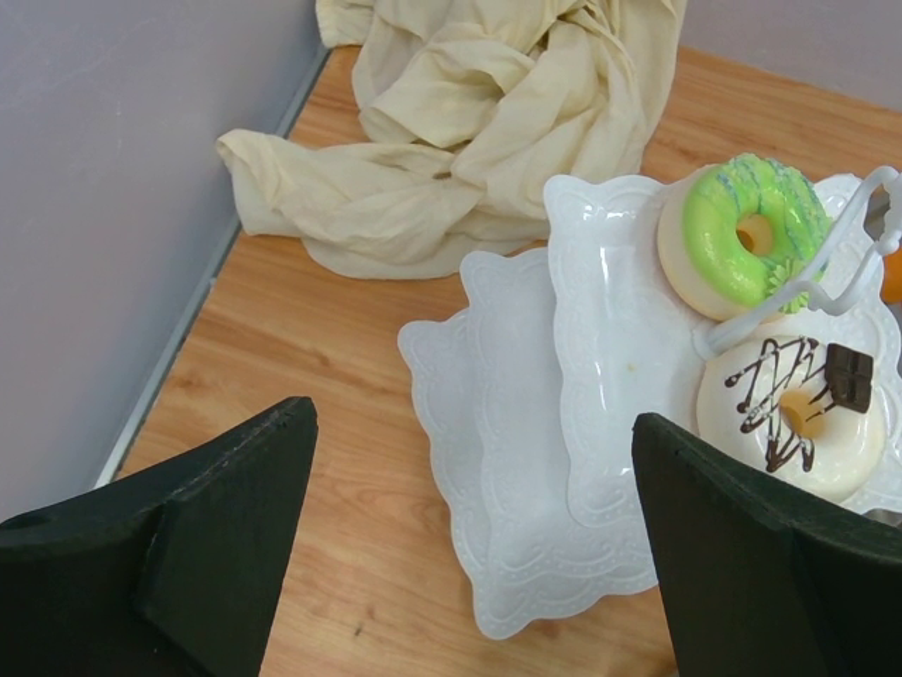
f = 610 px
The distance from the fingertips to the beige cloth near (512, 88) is 41 cm.
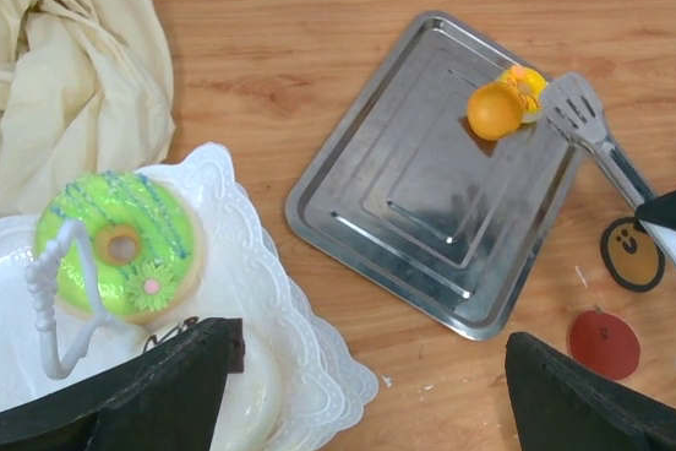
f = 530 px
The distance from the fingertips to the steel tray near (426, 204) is 44 cm.
